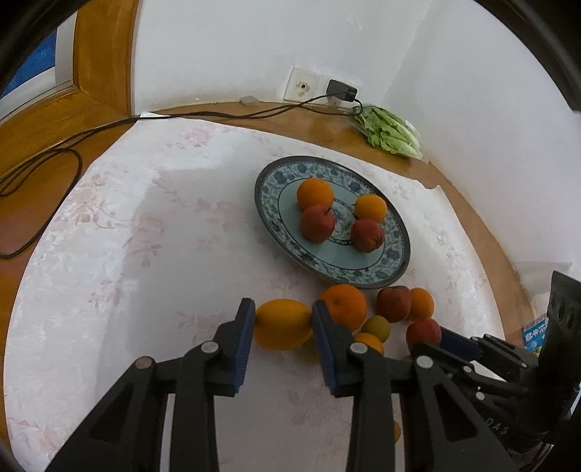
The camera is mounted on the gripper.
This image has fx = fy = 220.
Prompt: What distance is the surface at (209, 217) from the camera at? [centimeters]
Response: 18 cm

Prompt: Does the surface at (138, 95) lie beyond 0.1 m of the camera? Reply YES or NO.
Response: YES

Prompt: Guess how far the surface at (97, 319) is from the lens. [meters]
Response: 0.11 m

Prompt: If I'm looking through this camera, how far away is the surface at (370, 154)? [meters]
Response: 0.39 m

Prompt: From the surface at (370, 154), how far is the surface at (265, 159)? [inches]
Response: 10 in

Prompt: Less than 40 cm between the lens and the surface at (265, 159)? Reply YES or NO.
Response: YES

